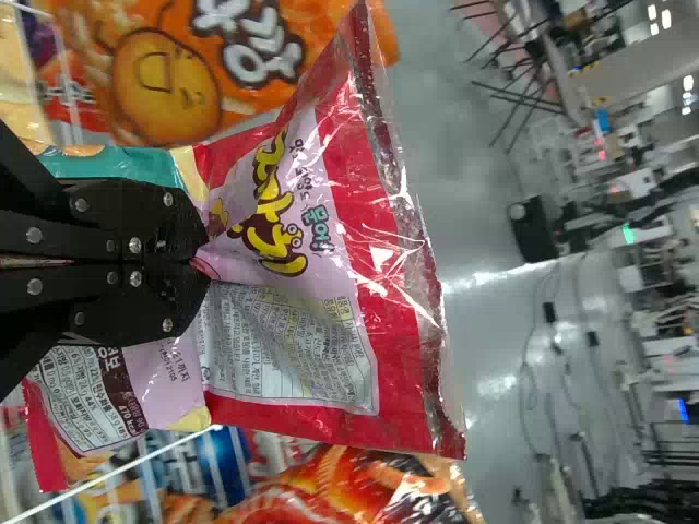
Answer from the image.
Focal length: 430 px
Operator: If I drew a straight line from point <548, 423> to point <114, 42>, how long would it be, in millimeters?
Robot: Roughly 4014 millimeters in a straight line.
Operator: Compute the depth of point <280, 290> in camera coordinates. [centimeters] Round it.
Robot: Looks like 17 centimeters.
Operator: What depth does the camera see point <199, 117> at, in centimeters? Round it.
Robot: Close to 30 centimeters.
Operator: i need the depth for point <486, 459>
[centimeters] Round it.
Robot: Estimated at 283 centimeters.
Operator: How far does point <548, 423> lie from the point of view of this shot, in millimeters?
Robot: Around 3553 millimeters.
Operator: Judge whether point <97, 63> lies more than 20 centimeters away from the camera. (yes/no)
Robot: yes
